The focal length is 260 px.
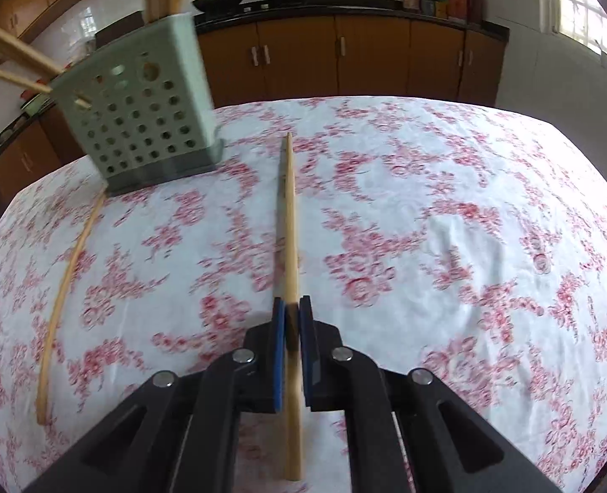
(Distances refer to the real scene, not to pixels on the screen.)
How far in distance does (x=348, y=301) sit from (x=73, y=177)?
387 millimetres

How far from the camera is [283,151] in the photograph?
219 mm

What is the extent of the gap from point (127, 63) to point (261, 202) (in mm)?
149

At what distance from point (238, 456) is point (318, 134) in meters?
0.255

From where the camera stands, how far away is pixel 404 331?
0.117 m

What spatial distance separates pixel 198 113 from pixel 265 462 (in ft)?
0.737

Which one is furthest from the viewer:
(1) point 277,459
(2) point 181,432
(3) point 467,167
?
(3) point 467,167

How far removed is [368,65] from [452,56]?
1.757ft

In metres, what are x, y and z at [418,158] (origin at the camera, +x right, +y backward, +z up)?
(0.103, -0.204, 0.077)

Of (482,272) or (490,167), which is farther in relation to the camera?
(490,167)

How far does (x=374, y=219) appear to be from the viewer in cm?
16.3

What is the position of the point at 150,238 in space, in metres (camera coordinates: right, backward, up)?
(-0.111, -0.165, 0.005)

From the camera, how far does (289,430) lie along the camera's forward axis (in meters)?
0.091

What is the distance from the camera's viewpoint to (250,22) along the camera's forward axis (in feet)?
2.703

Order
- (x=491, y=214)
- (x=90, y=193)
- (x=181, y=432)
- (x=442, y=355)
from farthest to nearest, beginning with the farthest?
(x=90, y=193) → (x=491, y=214) → (x=442, y=355) → (x=181, y=432)

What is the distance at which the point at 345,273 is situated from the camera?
0.140 m

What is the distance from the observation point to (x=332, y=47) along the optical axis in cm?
97.0

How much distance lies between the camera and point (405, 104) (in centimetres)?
28.5

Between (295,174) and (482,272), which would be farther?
(295,174)

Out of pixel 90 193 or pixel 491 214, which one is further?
pixel 90 193

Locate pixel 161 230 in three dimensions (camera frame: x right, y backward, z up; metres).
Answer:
(-0.104, -0.169, 0.012)

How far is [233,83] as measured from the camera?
1.066 m

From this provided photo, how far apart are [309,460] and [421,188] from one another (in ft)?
0.614
